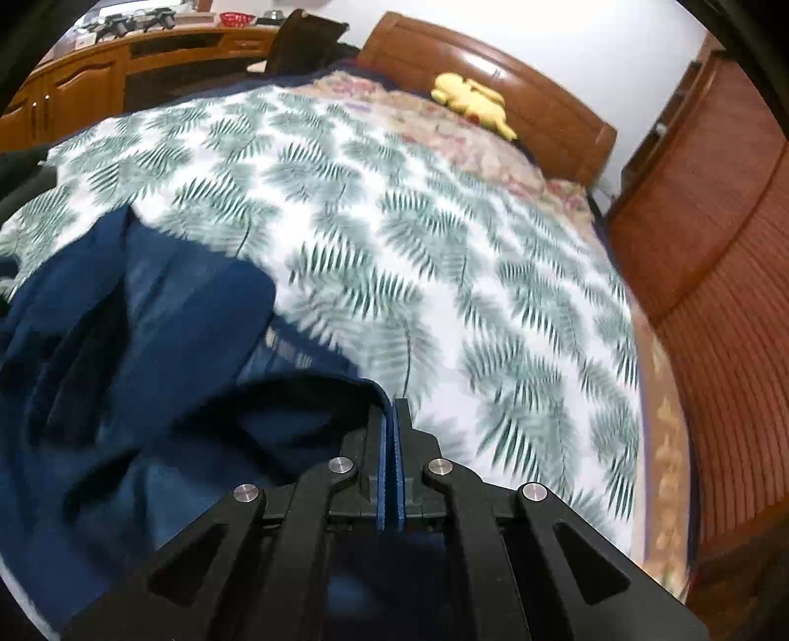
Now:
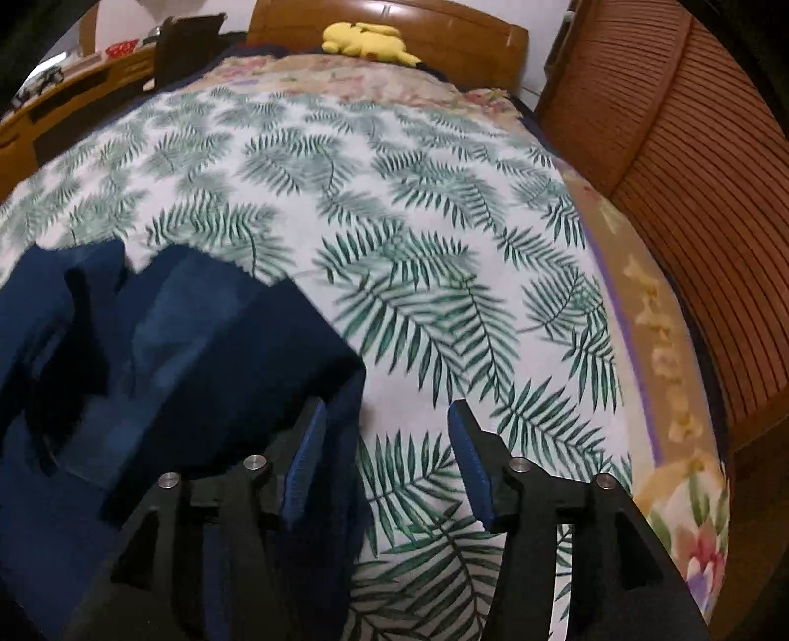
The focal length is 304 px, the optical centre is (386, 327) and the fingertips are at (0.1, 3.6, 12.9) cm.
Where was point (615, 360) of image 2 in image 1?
[635, 483]
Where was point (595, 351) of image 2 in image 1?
[624, 475]
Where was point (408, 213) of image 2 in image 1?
[524, 332]
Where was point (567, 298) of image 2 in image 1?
[615, 430]
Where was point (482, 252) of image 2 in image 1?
[568, 381]
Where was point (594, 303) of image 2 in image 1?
[632, 436]
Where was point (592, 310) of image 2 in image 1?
[630, 442]
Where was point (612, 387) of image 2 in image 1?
[629, 502]
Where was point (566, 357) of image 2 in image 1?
[605, 478]
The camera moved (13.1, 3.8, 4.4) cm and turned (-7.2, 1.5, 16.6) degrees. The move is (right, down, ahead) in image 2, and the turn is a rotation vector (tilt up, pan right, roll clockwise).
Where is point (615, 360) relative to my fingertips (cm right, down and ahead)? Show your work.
Match in image 1: (635, 483)
Lens distortion: too large to triangulate
Depth: about 23.4 cm
Right of the camera: about 22.4 cm
Down from the camera: about 3.2 cm
Offset = (right, down, depth) - fingertips = (22.4, 3.2, 23.4) - (0.1, 3.6, 12.9) = (22.3, -0.4, 10.5) cm
If I closed now, would that point be between the fingertips? no
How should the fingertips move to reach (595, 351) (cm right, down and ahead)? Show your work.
Match in image 1: (624, 475)
Lens distortion: too large to triangulate
Depth: about 24.1 cm
Right of the camera: about 20.1 cm
Down from the camera: about 2.3 cm
Offset = (right, down, depth) - fingertips = (20.1, 2.3, 24.1) - (0.1, 3.6, 12.9) = (20.0, -1.3, 11.2) cm
If I closed now, would that point be between the fingertips? no
